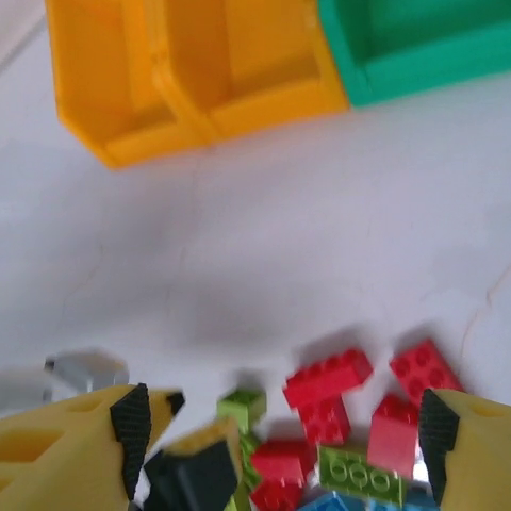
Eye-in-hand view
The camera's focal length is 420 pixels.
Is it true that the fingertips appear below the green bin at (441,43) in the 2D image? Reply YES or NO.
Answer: YES
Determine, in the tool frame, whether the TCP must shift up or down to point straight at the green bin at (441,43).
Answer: up
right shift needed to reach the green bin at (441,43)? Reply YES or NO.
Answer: YES
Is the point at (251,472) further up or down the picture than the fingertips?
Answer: down
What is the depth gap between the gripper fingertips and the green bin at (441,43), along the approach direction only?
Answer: around 20.3 centimetres
